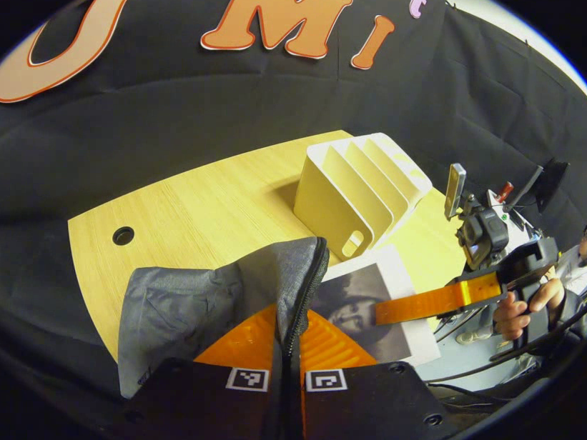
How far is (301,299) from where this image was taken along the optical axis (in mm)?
120

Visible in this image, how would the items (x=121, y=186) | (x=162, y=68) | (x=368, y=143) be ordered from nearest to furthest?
(x=162, y=68) → (x=121, y=186) → (x=368, y=143)

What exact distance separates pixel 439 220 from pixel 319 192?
0.505 meters

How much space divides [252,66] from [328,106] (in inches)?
15.21

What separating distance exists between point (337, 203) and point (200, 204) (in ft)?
1.089

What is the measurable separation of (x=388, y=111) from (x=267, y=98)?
0.652m

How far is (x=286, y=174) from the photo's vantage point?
2.222 feet

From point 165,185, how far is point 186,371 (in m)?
0.611

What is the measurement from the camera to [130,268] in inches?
14.80

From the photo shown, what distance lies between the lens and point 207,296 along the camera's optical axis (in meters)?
0.345

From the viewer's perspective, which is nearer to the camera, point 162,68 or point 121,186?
point 162,68

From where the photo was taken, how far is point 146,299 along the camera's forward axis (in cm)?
30.9

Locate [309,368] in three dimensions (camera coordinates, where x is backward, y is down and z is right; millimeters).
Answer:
(-75, 70, 7)

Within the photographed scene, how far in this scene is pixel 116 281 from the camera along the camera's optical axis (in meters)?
0.347

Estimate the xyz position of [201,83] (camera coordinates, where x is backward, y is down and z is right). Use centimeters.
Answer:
(-37.8, -33.2, -19.4)

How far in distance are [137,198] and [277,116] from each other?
0.487 meters

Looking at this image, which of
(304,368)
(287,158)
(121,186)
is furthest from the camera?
(287,158)

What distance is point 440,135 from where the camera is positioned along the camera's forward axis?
0.931m

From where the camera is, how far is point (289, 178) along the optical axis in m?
0.666

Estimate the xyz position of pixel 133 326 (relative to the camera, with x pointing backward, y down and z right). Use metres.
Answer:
(-0.266, 0.200, -0.259)

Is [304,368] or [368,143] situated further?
[368,143]

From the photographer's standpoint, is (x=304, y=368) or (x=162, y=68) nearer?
(x=304, y=368)

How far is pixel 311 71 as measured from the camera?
52.1 cm
